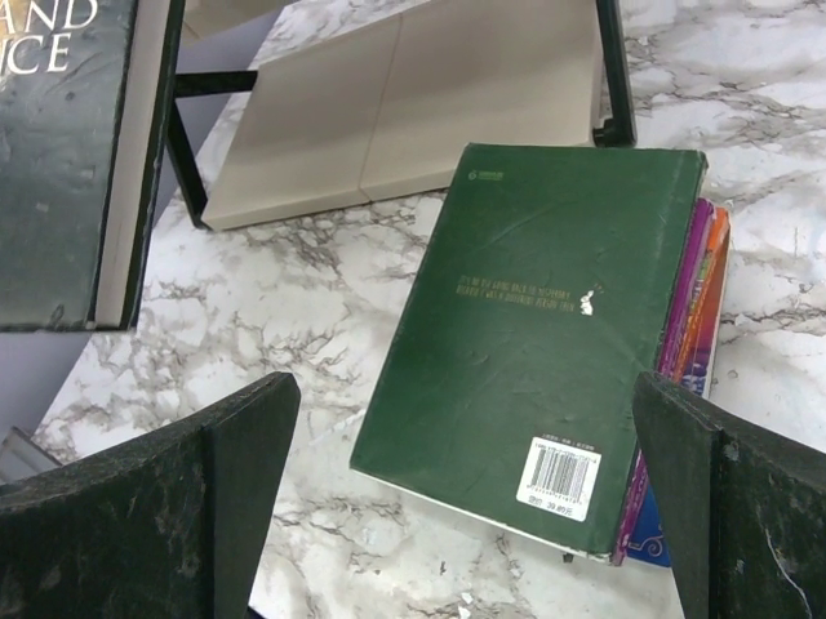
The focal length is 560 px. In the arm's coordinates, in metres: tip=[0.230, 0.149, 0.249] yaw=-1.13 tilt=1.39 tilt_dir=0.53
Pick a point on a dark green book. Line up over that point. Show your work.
Dark green book: at (500, 426)
Going straight down, the gripper lands at: (600, 477)
Gap right in the picture: about -0.048 m
Gap up in the picture: about 0.030 m
Picture right, in the arm's axes = (cos(yaw), sin(yaw)) = (cos(-1.13), sin(-1.13)) = (0.427, -0.904)
Picture up, in the arm's axes = (-sin(yaw), cos(yaw)) = (0.904, 0.427)
Move = gap right * picture right + gap up * picture up = -0.048 * (0.427, -0.904) + 0.030 * (0.904, 0.427) = (0.007, 0.056) m
Goal = tip + move = (0.230, 0.149) + (0.007, 0.056) = (0.237, 0.205) m
Distance to move = sqrt(0.007^2 + 0.056^2) = 0.056 m
Lined up to begin with (within 0.02 m)? 0.056 >= 0.02, so no
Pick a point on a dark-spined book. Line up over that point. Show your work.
Dark-spined book: at (54, 67)
Going straight down, the gripper lands at: (600, 477)
Gap right in the picture: about -0.138 m
Gap up in the picture: about 0.127 m
Picture right, in the arm's axes = (cos(yaw), sin(yaw)) = (cos(-1.13), sin(-1.13)) = (0.427, -0.904)
Picture up, in the arm's axes = (-sin(yaw), cos(yaw)) = (0.904, 0.427)
Move = gap right * picture right + gap up * picture up = -0.138 * (0.427, -0.904) + 0.127 * (0.904, 0.427) = (0.056, 0.179) m
Goal = tip + move = (0.230, 0.149) + (0.056, 0.179) = (0.286, 0.328) m
Distance to move = sqrt(0.056^2 + 0.179^2) = 0.188 m
Lined up to begin with (within 0.02 m)? 0.188 >= 0.02, so no
